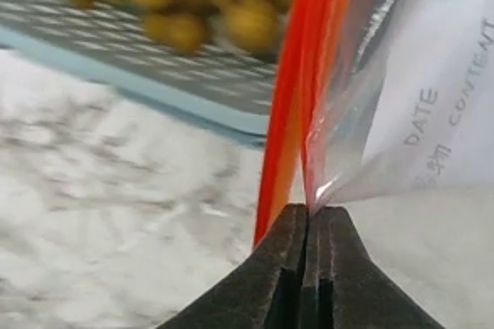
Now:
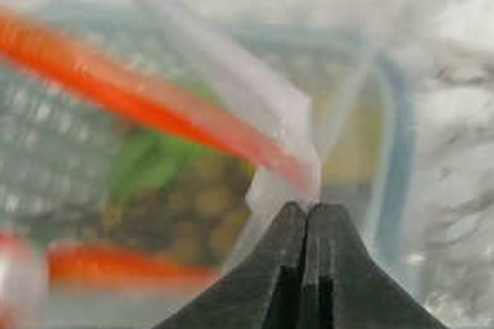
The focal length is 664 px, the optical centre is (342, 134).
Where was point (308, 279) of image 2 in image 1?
on the gripper
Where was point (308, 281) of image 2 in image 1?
on the gripper
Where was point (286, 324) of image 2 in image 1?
on the gripper
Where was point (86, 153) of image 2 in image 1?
out of view
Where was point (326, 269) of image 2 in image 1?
on the gripper
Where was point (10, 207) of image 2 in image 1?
out of view
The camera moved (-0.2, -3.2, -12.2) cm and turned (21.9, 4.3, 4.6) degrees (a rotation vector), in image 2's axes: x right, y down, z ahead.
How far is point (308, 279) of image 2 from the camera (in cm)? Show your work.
In image 1: it moves with the camera, so can't triangulate
Depth ≈ 9.9 cm
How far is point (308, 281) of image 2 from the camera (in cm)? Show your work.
In image 1: it moves with the camera, so can't triangulate
Depth ≈ 9.8 cm
